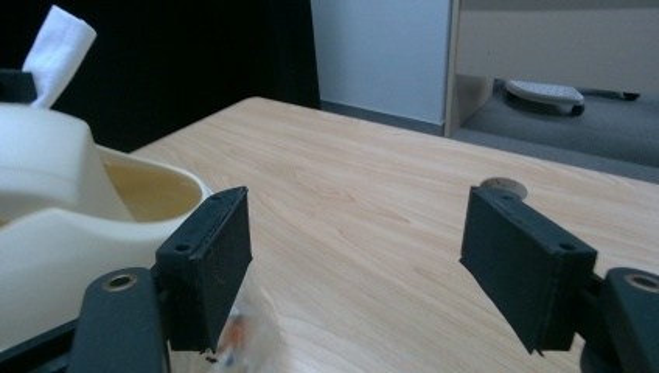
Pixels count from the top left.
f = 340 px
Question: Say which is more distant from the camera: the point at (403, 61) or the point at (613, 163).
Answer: the point at (403, 61)

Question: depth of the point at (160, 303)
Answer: 63 millimetres

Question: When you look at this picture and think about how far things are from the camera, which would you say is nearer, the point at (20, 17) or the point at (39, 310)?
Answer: the point at (39, 310)

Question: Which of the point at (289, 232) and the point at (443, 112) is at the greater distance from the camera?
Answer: the point at (443, 112)

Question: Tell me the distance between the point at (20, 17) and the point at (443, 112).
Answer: 1544 millimetres

